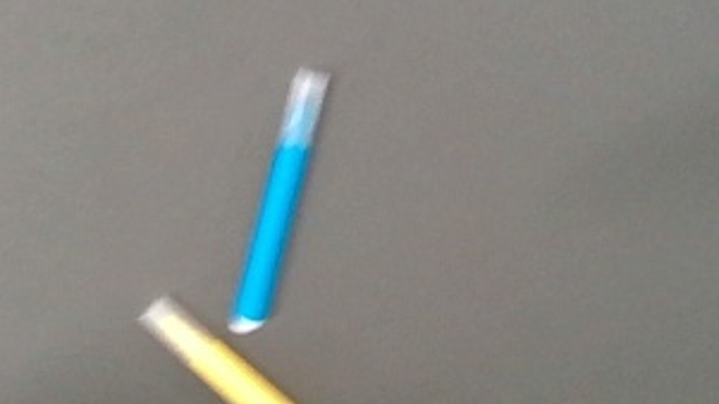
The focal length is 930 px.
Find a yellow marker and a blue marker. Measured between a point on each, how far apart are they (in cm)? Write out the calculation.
Yellow marker: at (247, 388), depth ≈ 47.4 cm
Blue marker: at (275, 206), depth ≈ 44.9 cm
Offset across the image ≈ 9.4 cm
Depth offset = 47.4 - 44.9 = 2.5 cm
Straight-line distance = √(offset across the image² + depth offset²) = √(9.4² + 2.5²) = 9.7 cm
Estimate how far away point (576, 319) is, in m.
0.470
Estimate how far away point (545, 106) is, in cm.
44.4
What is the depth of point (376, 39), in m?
0.438
